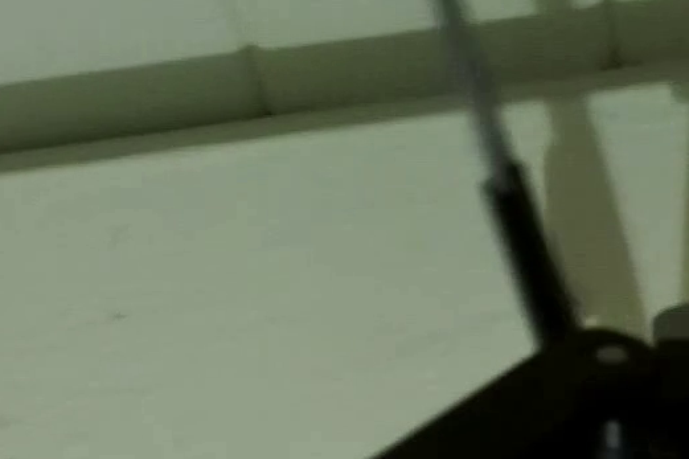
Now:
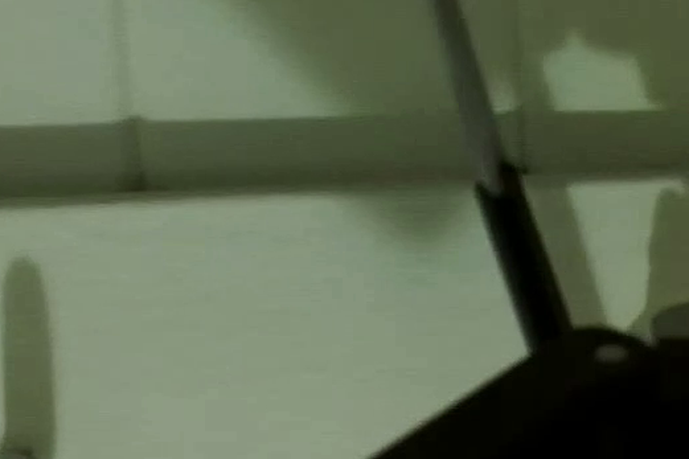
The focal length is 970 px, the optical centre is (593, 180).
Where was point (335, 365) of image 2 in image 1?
out of view
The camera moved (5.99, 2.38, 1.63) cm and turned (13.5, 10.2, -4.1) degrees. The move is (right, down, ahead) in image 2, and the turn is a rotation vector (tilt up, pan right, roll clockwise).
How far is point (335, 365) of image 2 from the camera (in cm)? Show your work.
Same point in image 1: out of view, so can't triangulate
Depth ≈ 19.9 cm
